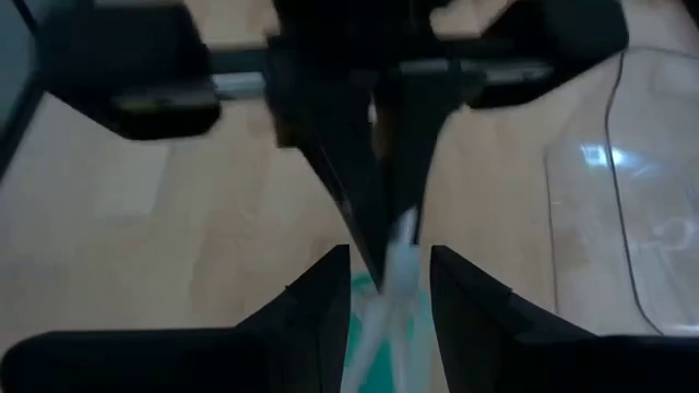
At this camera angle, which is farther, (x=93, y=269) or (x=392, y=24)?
(x=93, y=269)

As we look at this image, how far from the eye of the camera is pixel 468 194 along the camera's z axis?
31.8 cm

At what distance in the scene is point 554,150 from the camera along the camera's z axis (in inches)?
13.74

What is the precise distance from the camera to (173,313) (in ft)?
0.830

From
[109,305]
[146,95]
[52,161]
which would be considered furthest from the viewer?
[52,161]

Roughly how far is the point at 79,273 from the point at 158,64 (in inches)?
9.30

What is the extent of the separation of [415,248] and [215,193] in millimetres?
217

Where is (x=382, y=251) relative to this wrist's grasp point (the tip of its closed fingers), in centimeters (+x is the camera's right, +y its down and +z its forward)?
(0.0, 0.0, 1.6)

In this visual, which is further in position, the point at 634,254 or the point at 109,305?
the point at 634,254

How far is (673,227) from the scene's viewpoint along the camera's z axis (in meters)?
0.325

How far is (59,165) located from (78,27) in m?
0.261

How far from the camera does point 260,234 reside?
284mm

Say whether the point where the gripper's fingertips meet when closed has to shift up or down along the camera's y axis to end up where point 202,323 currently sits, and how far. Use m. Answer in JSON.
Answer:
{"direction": "down", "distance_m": 0.070}

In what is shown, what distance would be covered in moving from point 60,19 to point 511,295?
13.2 centimetres

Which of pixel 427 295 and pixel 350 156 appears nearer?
pixel 350 156

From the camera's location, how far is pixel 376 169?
121 millimetres

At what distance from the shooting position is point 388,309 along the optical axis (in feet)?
0.438

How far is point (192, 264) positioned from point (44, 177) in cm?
14.7

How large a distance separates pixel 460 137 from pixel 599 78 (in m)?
0.200

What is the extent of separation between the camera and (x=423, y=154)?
0.124 meters

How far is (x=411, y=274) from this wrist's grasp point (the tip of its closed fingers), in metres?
0.022

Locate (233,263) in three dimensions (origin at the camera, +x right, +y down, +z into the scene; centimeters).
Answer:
(-9.2, 4.9, 27.2)

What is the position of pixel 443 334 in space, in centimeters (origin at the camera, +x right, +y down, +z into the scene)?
(2.2, 3.3, 8.7)

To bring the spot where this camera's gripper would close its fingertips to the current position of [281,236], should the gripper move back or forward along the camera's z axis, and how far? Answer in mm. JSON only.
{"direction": "forward", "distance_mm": 176}

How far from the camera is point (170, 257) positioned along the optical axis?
0.885ft

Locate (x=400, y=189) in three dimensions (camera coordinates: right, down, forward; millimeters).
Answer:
(16, -3, 124)

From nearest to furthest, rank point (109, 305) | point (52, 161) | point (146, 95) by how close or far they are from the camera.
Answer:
point (146, 95) < point (109, 305) < point (52, 161)
